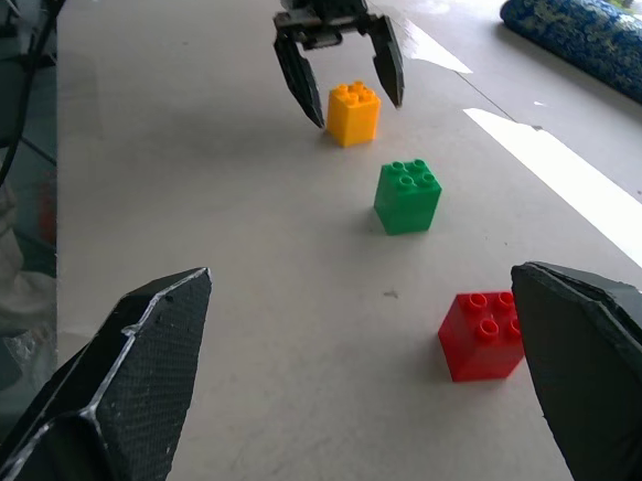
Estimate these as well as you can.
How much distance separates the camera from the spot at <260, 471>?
Approx. 18.7 centimeters
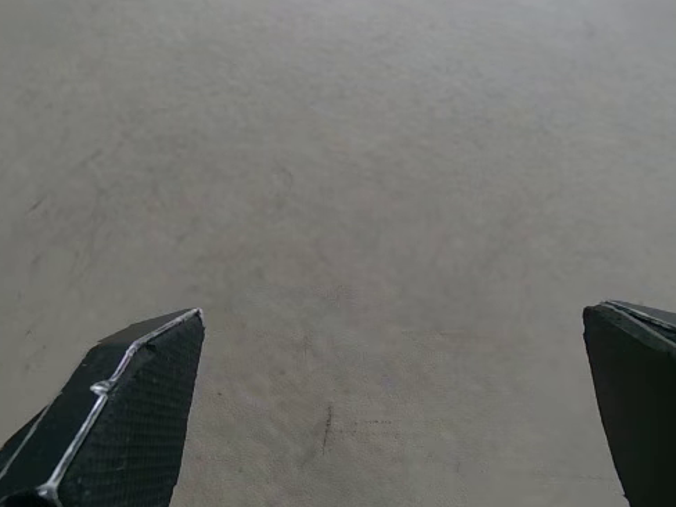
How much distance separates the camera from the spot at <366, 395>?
Approx. 13.9 centimeters
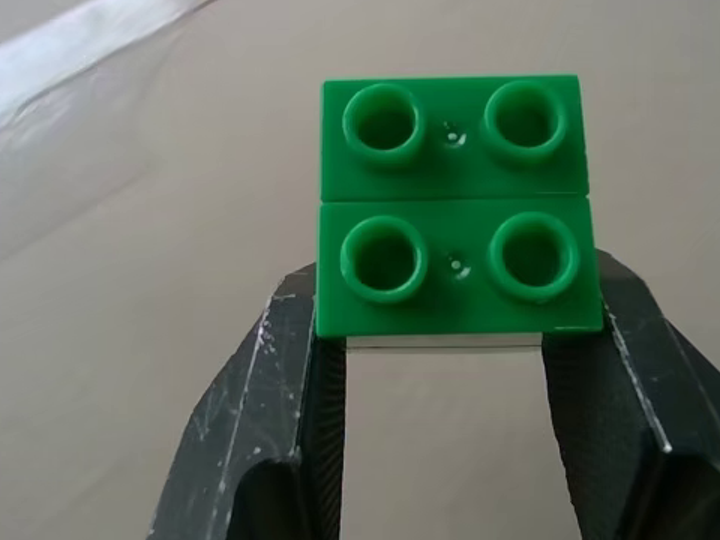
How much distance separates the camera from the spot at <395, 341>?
Approx. 7.4 centimeters
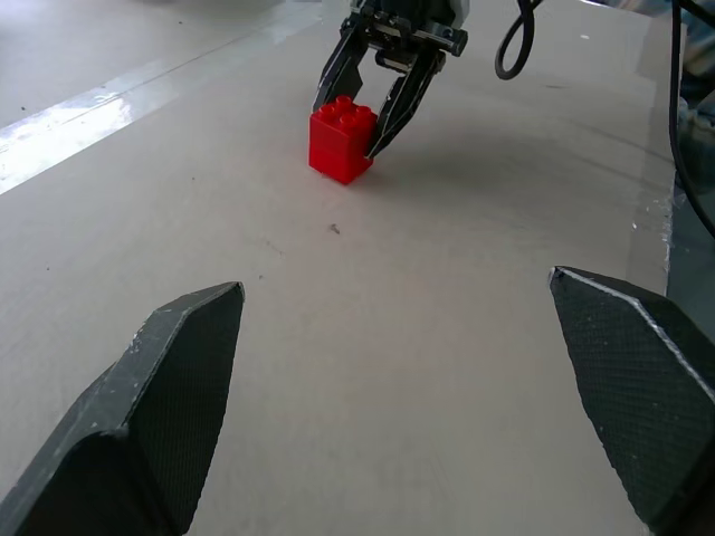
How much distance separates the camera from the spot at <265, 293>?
Approx. 21.3 centimeters
